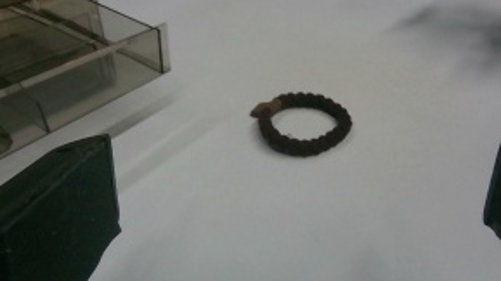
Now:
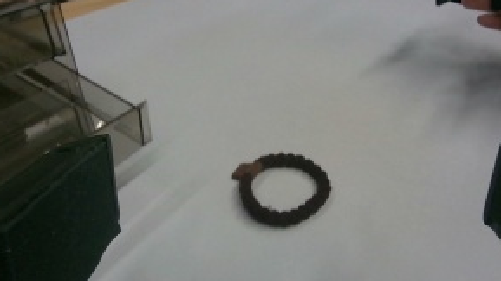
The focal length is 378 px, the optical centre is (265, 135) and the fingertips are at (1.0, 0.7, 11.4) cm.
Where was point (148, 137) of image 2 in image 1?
[167, 67]
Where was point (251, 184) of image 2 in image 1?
[271, 119]
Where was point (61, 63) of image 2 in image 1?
out of view
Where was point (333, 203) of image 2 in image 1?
[354, 137]
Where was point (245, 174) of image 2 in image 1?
[264, 108]
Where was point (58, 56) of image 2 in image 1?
out of view
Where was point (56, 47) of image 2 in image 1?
out of view
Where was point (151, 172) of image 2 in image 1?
[169, 110]
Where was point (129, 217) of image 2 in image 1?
[144, 148]
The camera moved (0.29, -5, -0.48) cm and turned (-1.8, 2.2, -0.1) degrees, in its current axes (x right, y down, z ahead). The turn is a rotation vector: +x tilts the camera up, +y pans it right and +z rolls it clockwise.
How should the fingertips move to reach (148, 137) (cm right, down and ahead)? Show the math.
Match in image 1: (167, 67)
Lens distortion: small
Corrected for the turn = (167, 67) rotated by (1.8, -2.2, 0.1) degrees = (151, 54)
Shift in y = 54 - 137 = -83 px
Pixels from centre = 54 - 135 = -81 px
Depth = (focal length × move down - pixels from centre × move ahead) / shift = (378 × (-5) - (-81) × (-0.48)) / (-83) = (-1890 - 38.88) / (-83) = -1928.88 / (-83) = 23.2 cm
Right of the camera = (x - centre x) × depth / focal length = (148 - 265) × 23.2 / 378 = -7.2 cm
Down from the camera = (y - centre y) × depth / focal length = (137 - 135) × 23.2 / 378 = 0.1 cm
Offset = (right, down, depth) - fingertips = (-7.2, 0.1, 23.2) - (1.0, 0.7, 11.4) = (-8.2, -0.6, 11.8) cm
Between the fingers? no
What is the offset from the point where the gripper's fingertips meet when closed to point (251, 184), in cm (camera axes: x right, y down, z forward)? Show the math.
Match in image 1: (271, 119)
Lens distortion: small
Corrected for the turn = (271, 119) rotated by (1.8, -2.2, 0.1) degrees = (257, 107)
Shift in y = 107 - 184 = -77 px
Pixels from centre = 107 - 135 = -28 px
Depth = (focal length × move down - pixels from centre × move ahead) / shift = (378 × (-5) - (-28) × (-0.48)) / (-77) = (-1890 - 13.44) / (-77) = -1903.44 / (-77) = 24.7 cm
Right of the camera = (x - centre x) × depth / focal length = (251 - 265) × 24.7 / 378 = -0.9 cm
Down from the camera = (y - centre y) × depth / focal length = (184 - 135) × 24.7 / 378 = 3.2 cm
Offset = (right, down, depth) - fingertips = (-0.9, 3.2, 24.7) - (1.0, 0.7, 11.4) = (-1.9, 2.5, 13.3) cm
Between the fingers? no
